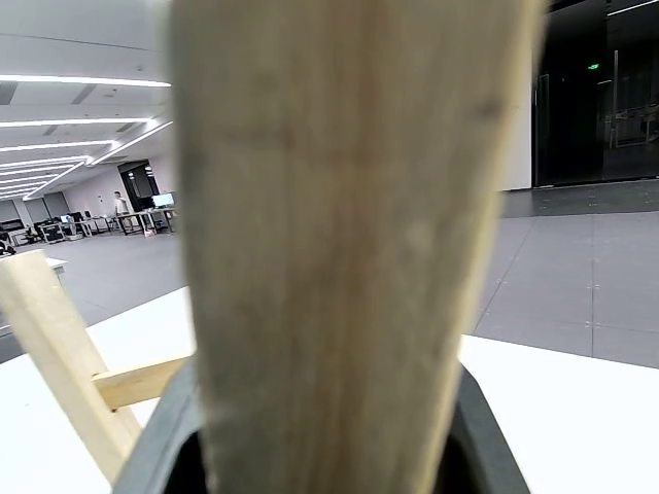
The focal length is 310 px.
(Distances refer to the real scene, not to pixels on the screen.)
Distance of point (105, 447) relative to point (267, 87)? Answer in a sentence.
The direct distance between point (267, 87) and point (105, 447) works out to 9.6 inches.

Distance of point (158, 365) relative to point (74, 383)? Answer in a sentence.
The direct distance between point (74, 383) and point (158, 365) works out to 1.8 inches.

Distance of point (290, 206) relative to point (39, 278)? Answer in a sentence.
The direct distance between point (39, 278) and point (290, 206) works out to 8.1 inches.

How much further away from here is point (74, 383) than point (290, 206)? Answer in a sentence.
The front-to-back separation from point (290, 206) back to point (74, 383) is 5.6 inches.

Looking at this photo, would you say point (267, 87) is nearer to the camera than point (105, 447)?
Yes.

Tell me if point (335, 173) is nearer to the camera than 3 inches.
Yes.

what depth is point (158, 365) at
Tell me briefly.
The depth of point (158, 365) is 7.8 inches.

